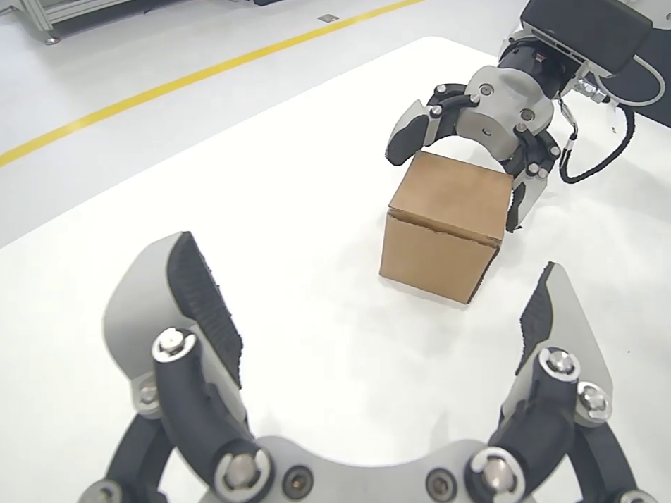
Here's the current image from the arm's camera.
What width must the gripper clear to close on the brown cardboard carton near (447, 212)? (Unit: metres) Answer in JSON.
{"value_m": 0.080}
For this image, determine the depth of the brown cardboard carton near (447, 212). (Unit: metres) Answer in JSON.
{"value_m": 0.239}
